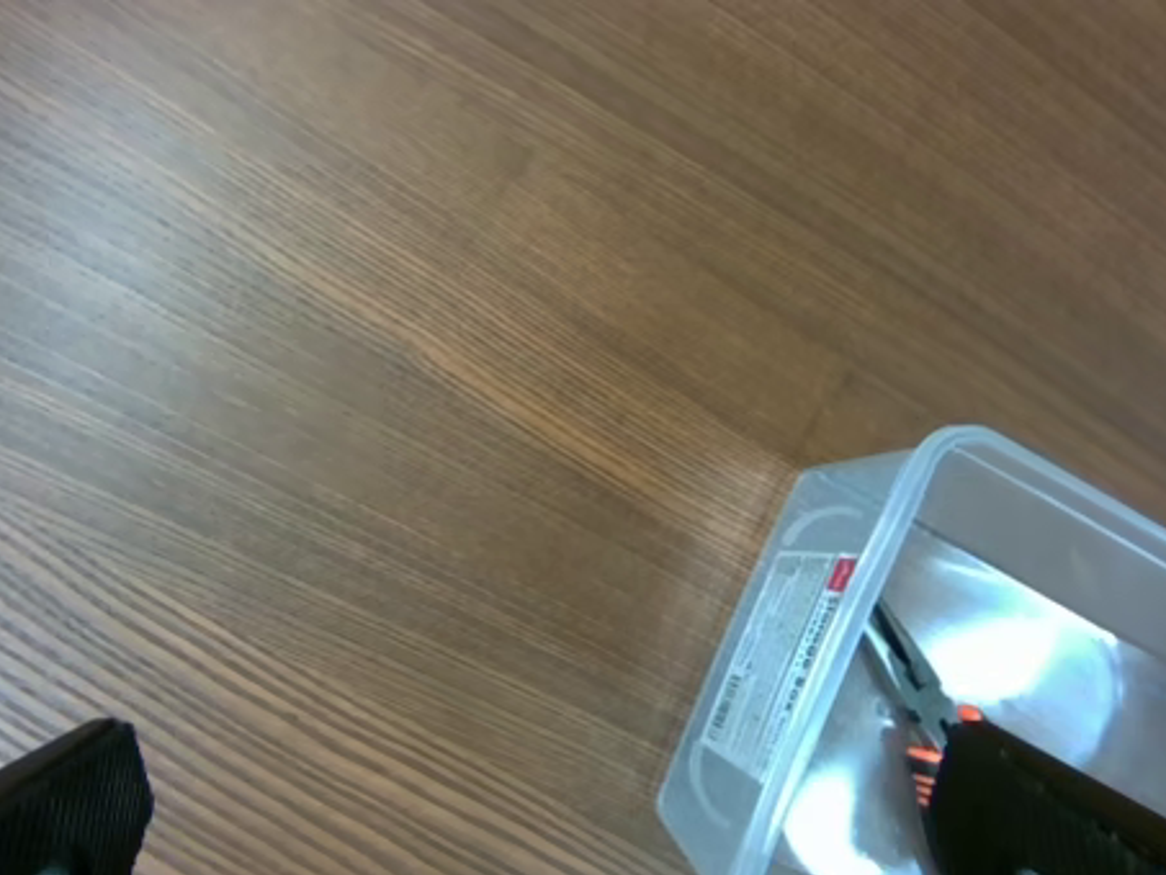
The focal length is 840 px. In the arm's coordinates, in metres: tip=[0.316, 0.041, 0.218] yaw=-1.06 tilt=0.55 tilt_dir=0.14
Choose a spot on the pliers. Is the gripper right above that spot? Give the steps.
Pliers: pixel (912, 693)
Where the gripper would land: (412, 582)
Error right in the picture ≈ 0.213 m
Error up in the picture ≈ -0.049 m
Picture right, in the arm's axes = (cos(yaw), sin(yaw)) = (cos(-1.06), sin(-1.06)) = (0.489, -0.872)
Picture up, in the arm's axes = (-sin(yaw), cos(yaw)) = (0.872, 0.489)
Move = error right × picture right + error up × picture up = 0.213 × (0.489, -0.872) + (-0.049) × (0.872, 0.489) = (0.061, -0.210) m
New position = tip + move = (0.316, 0.041) + (0.061, -0.210) = (0.377, -0.169) m
Length of the move = √(0.061² + (-0.210)²) = 0.219 m
Lined up (within 0.02 m)? 0.219 ≥ 0.02, so no
